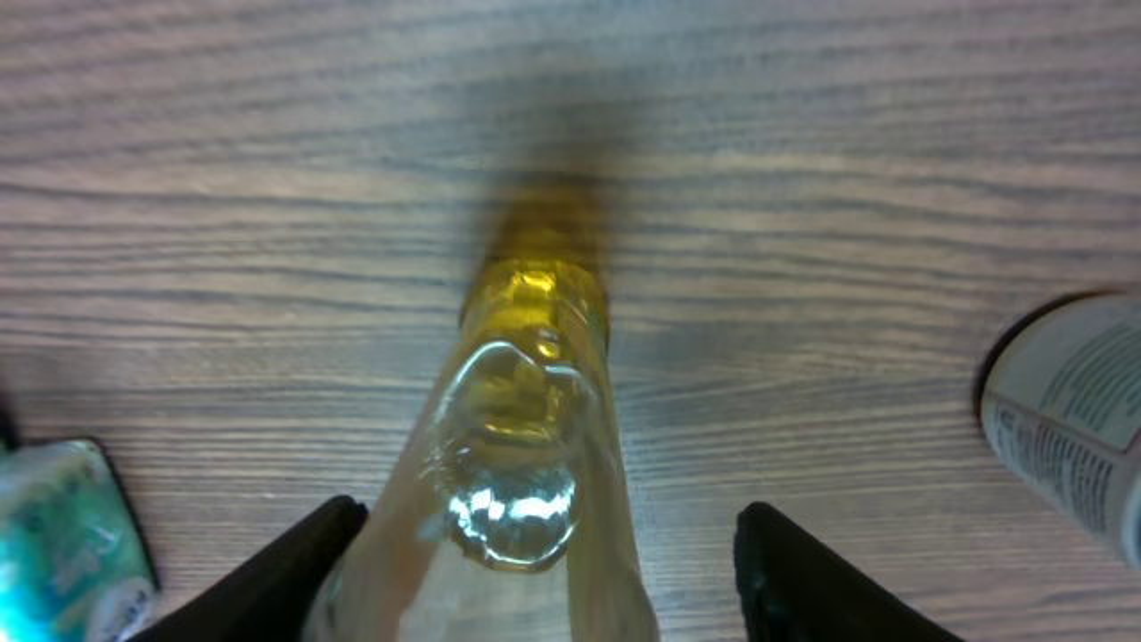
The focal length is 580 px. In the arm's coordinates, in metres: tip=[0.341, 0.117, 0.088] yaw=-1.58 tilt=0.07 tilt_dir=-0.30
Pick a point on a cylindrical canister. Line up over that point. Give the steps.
Cylindrical canister: pixel (1059, 377)
Going straight down, the gripper lands at: (560, 322)
Gap right in the picture: about 0.140 m
Gap up in the picture: about -0.006 m
Picture right, in the arm's axes = (cos(yaw), sin(yaw)) = (cos(-1.58), sin(-1.58)) = (-0.009, -1.000)
Picture up, in the arm's axes = (-sin(yaw), cos(yaw)) = (1.000, -0.009)
Move = gap right * picture right + gap up * picture up = 0.140 * (-0.009, -1.000) + (-0.006) * (1.000, -0.009) = (-0.007, -0.140) m
Goal = tip + move = (0.341, 0.117) + (-0.007, -0.140) = (0.334, -0.023) m
Length of the move = sqrt((-0.007)^2 + (-0.140)^2) = 0.140 m
Already lined up (within 0.02 m)? 0.140 >= 0.02, so no
